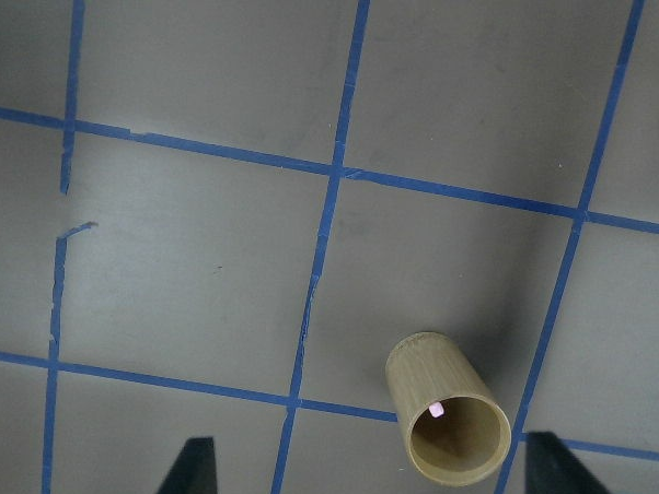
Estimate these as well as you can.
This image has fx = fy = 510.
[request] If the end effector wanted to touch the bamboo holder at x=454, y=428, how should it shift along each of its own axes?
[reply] 10.1 cm right, then 12.7 cm down, then 29.1 cm forward
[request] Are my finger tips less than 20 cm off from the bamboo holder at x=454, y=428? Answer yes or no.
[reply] No
